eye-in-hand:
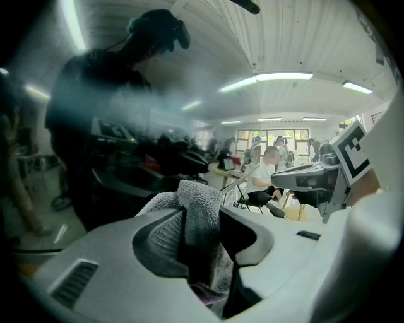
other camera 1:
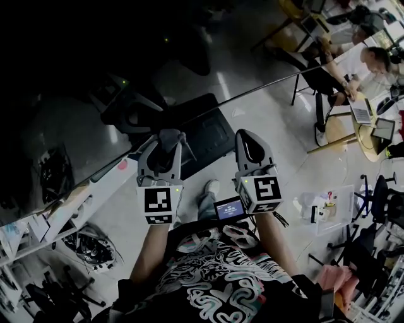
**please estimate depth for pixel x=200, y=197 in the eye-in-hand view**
Around 9.7 centimetres.

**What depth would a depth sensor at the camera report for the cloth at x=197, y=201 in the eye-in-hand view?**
Approximately 9.5 centimetres.

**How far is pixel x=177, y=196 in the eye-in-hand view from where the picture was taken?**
Looks like 10.5 centimetres.

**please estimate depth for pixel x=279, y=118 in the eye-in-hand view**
Somewhere near 324.5 centimetres.

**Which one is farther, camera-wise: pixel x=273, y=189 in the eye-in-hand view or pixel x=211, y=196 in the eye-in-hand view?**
The more distant is pixel x=273, y=189 in the eye-in-hand view.

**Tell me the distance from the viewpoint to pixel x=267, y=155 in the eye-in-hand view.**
Depth: 131.6 centimetres.

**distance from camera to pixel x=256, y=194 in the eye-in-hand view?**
About 128.8 centimetres.

